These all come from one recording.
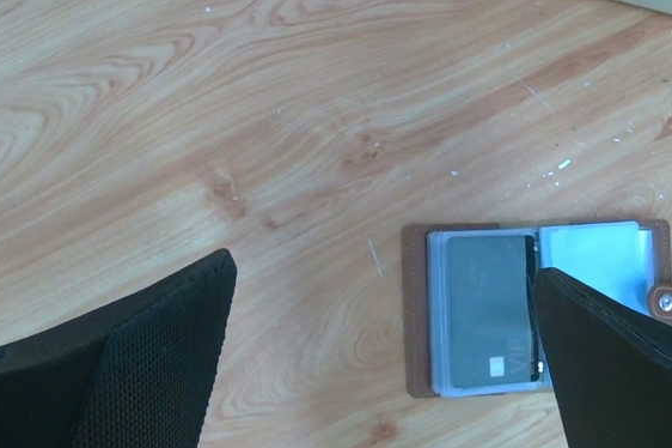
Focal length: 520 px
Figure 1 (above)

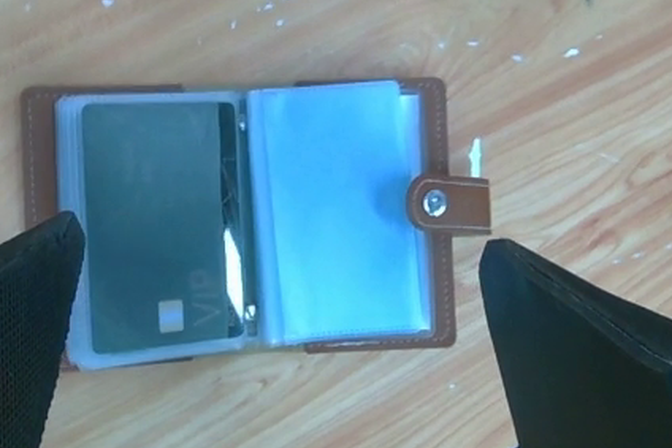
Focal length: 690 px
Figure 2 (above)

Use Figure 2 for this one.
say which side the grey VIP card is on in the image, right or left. left
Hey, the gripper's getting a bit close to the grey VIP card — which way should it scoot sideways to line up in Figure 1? right
